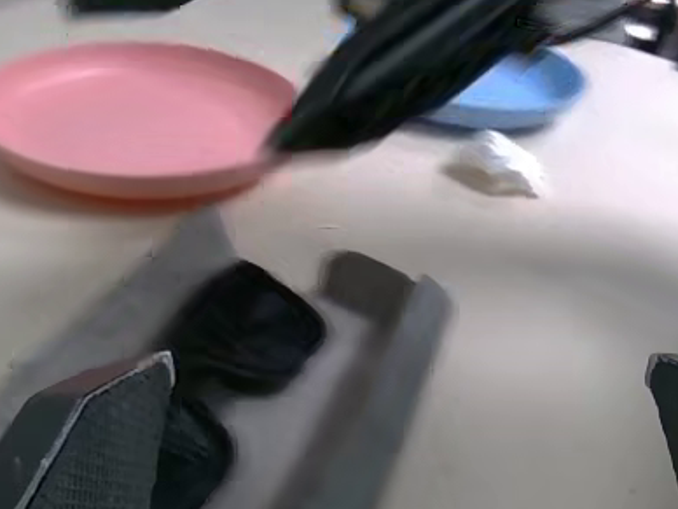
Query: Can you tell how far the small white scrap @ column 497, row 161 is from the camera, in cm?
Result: Approx. 41.4 cm.
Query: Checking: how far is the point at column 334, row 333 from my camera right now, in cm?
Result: Approx. 28.6 cm.
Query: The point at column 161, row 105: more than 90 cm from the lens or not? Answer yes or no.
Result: No.
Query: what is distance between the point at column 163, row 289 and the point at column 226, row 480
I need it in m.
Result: Approx. 0.082 m.
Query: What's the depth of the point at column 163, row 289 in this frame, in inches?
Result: Approx. 10.2 in.
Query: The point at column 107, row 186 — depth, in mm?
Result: Approx. 339 mm.
